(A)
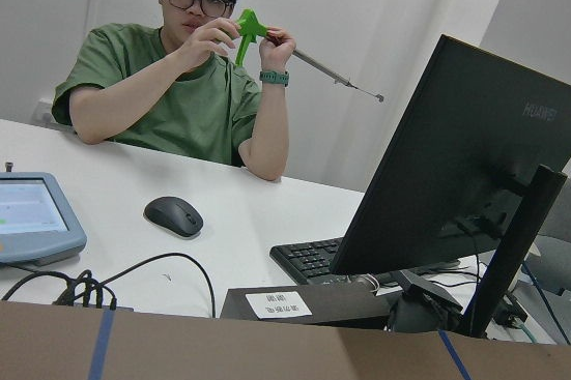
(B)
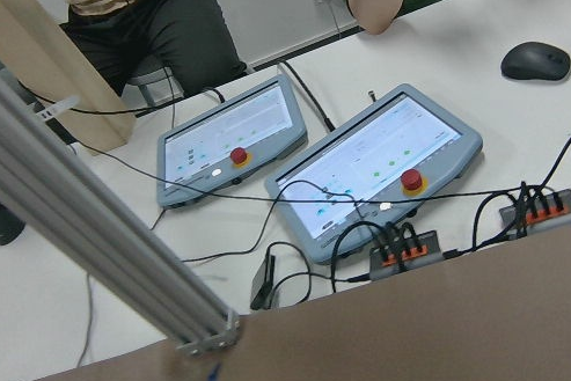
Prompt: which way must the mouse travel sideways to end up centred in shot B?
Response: Left.

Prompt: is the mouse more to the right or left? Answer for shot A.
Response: Left.

